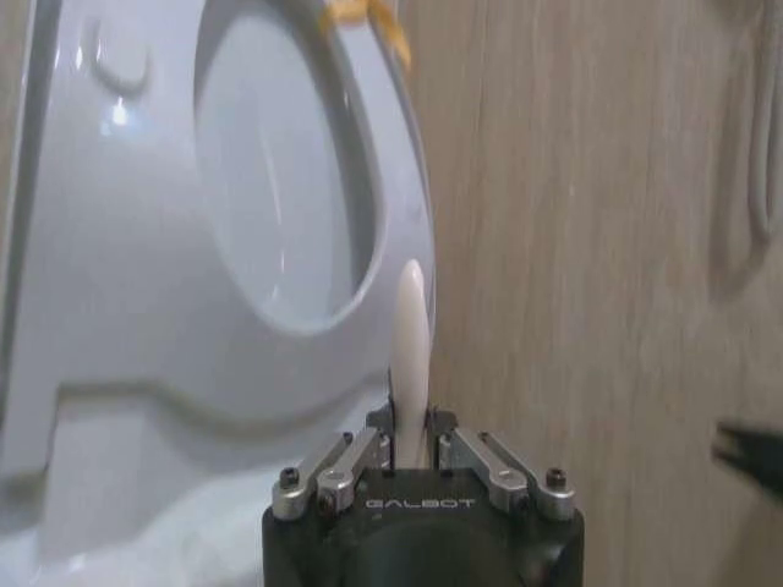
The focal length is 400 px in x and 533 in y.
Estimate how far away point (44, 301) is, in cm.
21.6
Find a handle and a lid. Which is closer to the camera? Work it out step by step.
Handle: at (412, 347), depth ≈ 20.7 cm
Lid: at (135, 281), depth ≈ 24.4 cm
Compare the depths: 20.7 < 24.4
Closer to the camera: handle
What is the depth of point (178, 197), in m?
0.264
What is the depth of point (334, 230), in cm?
46.5
